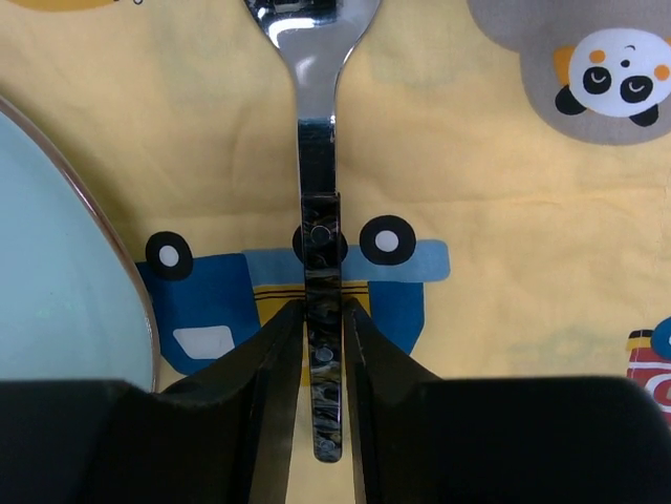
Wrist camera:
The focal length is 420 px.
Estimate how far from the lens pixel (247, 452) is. Maybe 3.0 in.
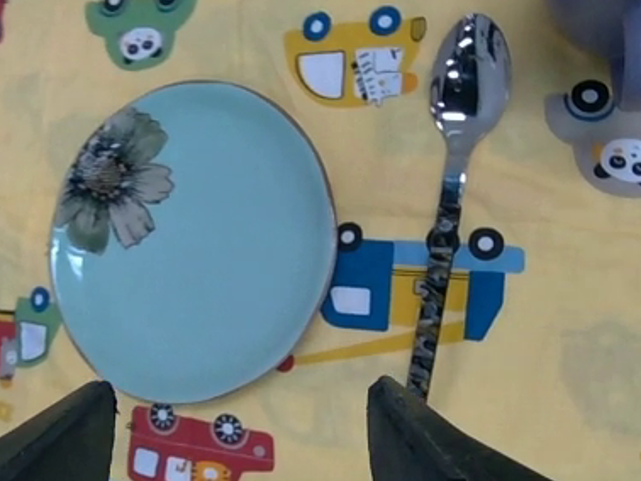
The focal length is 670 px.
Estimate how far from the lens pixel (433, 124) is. Maybe 15.3 in.
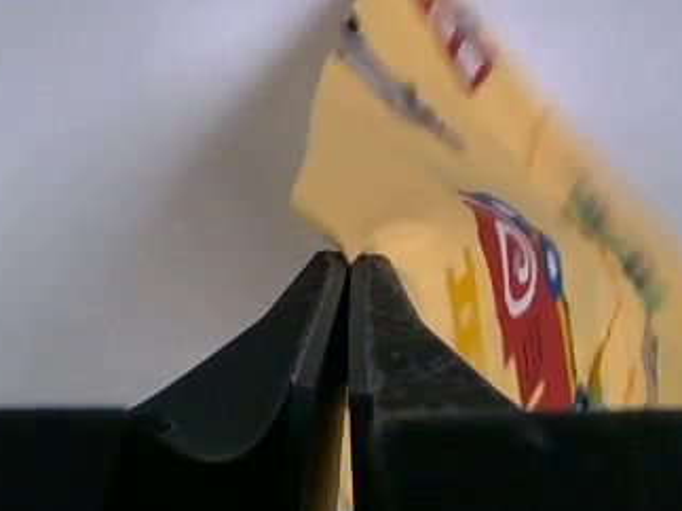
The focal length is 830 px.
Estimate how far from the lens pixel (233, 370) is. Maybe 3.7 in.
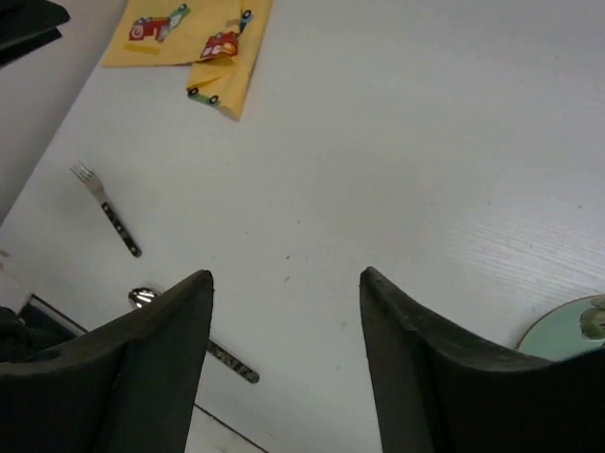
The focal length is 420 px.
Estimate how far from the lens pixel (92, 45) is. Maybe 30.7 in.
